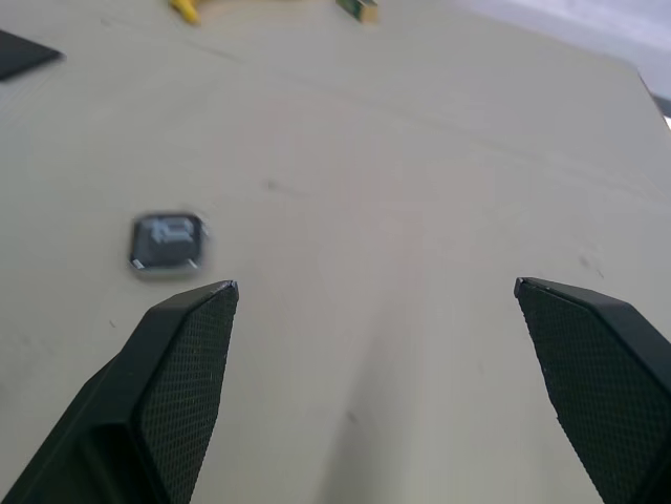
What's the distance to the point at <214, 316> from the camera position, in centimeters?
~8.6 cm.

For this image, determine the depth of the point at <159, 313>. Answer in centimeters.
~7.5 cm.

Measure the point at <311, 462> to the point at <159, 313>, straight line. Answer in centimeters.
~9.4 cm.

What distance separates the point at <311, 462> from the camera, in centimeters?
~14.2 cm.

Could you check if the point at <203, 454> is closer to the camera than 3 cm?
Nope.

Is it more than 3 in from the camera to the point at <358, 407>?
Yep.

